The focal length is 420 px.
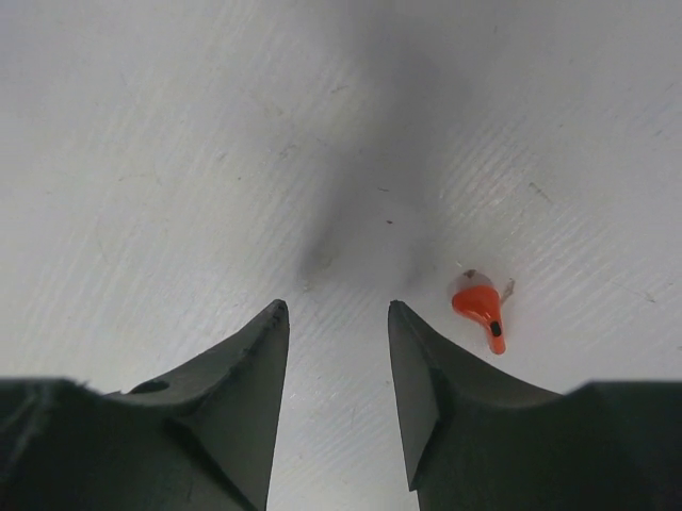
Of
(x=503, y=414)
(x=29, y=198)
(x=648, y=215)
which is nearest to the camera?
(x=503, y=414)

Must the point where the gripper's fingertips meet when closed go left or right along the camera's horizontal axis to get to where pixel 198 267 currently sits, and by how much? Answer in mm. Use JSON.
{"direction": "left", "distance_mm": 56}

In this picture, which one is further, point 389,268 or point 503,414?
point 389,268

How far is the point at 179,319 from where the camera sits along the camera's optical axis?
6.93 inches

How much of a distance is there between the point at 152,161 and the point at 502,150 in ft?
0.396

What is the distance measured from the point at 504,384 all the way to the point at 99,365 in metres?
0.188

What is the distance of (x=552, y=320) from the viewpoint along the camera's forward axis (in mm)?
156

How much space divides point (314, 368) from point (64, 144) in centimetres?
13.0

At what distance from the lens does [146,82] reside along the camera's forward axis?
0.451 ft

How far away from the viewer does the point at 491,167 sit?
13.6cm

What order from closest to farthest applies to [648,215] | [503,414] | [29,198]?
[503,414] < [648,215] < [29,198]

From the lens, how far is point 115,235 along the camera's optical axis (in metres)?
0.163

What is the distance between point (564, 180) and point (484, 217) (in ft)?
0.090

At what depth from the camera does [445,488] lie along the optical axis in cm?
7.5

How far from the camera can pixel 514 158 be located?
13.4 cm

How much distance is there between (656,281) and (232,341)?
0.145 metres

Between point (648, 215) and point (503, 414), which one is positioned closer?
point (503, 414)

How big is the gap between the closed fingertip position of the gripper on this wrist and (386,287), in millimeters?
21

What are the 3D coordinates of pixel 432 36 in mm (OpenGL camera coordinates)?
(27, 66, -123)

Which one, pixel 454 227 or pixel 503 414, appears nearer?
pixel 503 414

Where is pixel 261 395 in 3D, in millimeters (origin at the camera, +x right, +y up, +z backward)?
(-19, -32, -98)

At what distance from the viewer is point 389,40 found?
12.4 cm

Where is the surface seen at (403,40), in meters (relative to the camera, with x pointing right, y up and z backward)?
(0.018, 0.065, -0.124)

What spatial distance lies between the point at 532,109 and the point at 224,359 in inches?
4.52

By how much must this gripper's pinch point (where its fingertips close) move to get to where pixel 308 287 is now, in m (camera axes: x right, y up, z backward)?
(-0.012, 0.006, -0.013)

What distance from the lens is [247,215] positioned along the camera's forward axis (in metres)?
0.153

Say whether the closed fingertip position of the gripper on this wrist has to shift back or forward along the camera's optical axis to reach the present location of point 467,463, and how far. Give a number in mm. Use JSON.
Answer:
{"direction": "back", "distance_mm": 87}
